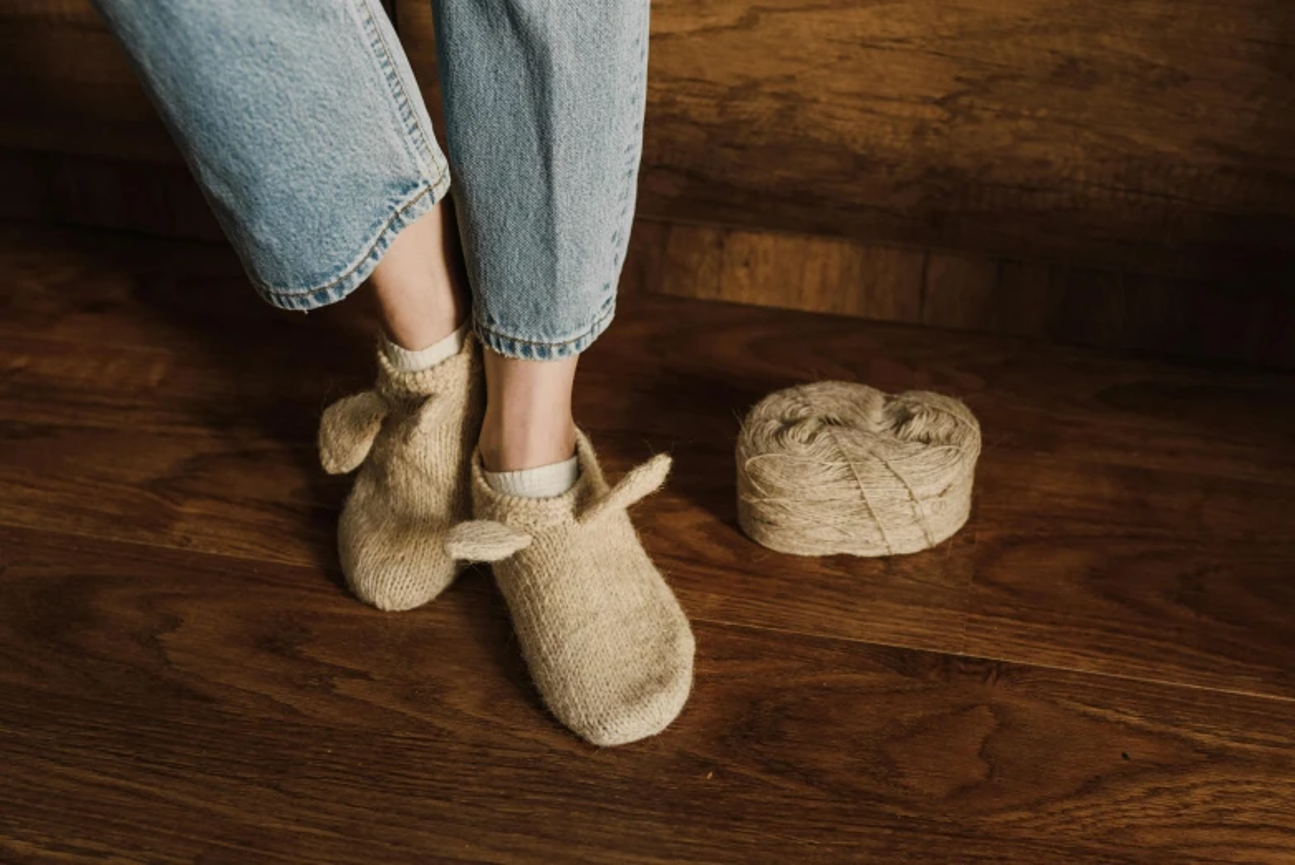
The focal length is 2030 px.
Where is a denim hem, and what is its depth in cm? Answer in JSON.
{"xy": [363, 259], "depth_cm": 111.9}
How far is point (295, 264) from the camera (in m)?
1.104
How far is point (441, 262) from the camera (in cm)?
123.4
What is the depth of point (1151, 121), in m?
1.489
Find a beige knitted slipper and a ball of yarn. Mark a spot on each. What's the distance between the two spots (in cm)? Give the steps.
Beige knitted slipper: pixel (587, 599), depth ≈ 126.1 cm
Ball of yarn: pixel (855, 469), depth ≈ 133.1 cm
Offset in the image plane ≈ 19.1 cm
Depth offset = 133.1 - 126.1 = 7.0 cm
Distance = √(offset in the image plane² + depth offset²) = √(19.1² + 7.0²) = 20.3 cm
